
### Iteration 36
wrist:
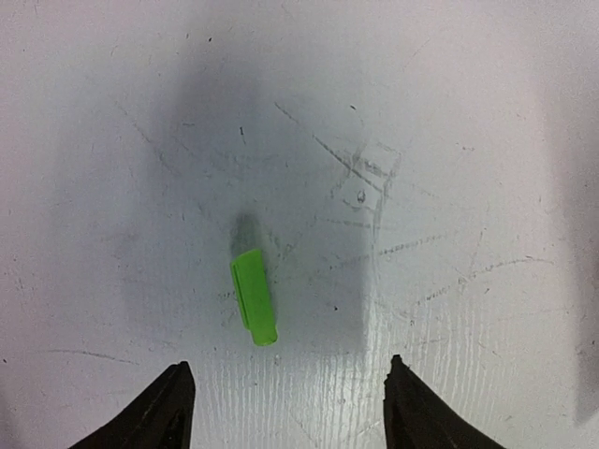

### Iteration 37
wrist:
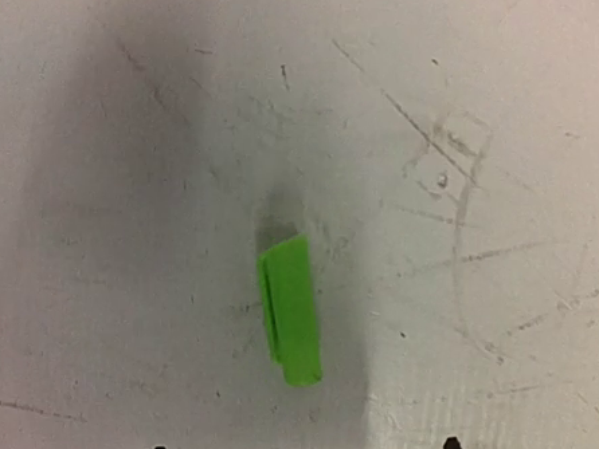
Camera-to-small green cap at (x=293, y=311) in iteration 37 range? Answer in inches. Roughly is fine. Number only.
5
